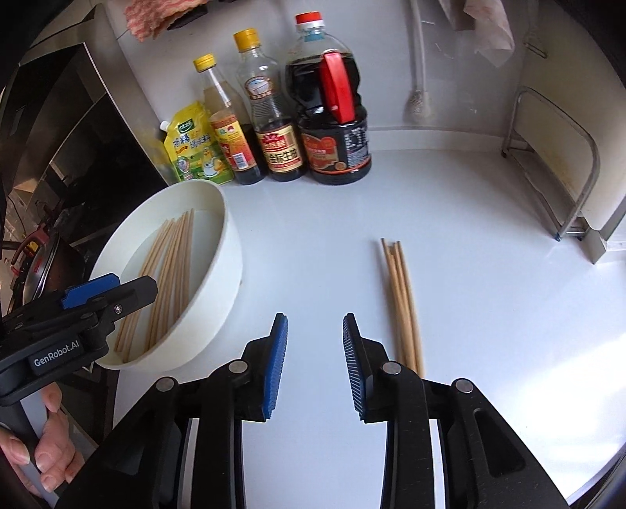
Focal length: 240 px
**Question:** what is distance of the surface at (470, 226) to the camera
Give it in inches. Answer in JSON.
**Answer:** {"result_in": 10.4}

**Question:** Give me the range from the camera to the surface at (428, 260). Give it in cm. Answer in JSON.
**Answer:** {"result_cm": 25.4}

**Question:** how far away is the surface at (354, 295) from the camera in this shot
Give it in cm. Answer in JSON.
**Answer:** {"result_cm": 25.1}

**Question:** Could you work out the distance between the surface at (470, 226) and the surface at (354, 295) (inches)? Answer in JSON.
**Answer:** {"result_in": 7.2}

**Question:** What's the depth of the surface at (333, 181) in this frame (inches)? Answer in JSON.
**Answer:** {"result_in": 13.7}

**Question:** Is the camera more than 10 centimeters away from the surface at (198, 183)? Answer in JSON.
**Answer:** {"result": true}

